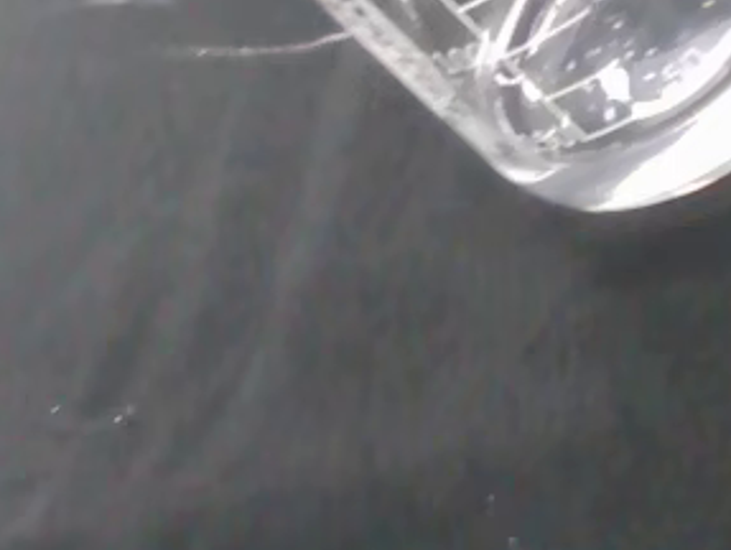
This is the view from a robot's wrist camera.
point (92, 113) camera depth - 33cm.
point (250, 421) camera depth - 24cm.
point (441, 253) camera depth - 23cm.
